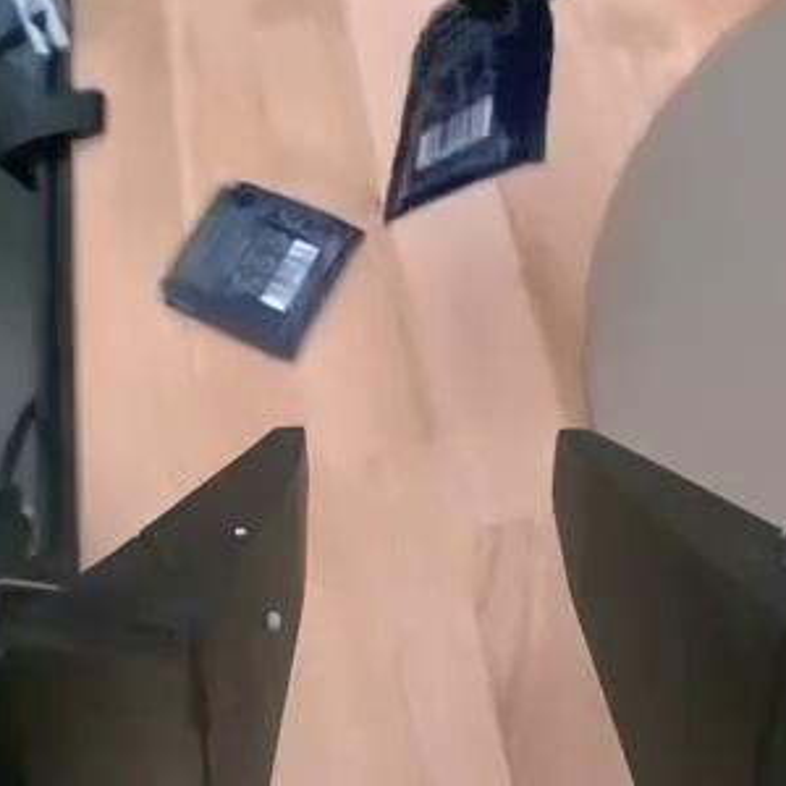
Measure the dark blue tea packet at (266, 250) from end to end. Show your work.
Real span ~ 6.4 cm
Edge pixels: (226, 331), (292, 199)
Apparent span = sqrt((292 - 226)**2 + (331 - 199)**2) = 148 px
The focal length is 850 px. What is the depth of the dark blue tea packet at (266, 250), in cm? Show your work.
Distance from the camera = focal length * real span / apparent span = 850 * 6.4 / 148 = 36.8 cm
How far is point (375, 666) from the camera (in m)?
0.288
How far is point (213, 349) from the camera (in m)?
0.358
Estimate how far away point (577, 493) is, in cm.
9.9
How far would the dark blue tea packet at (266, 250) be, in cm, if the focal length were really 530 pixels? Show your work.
Distance from the camera = focal length * real span / apparent span = 530 * 6.4 / 148 = 22.9 cm
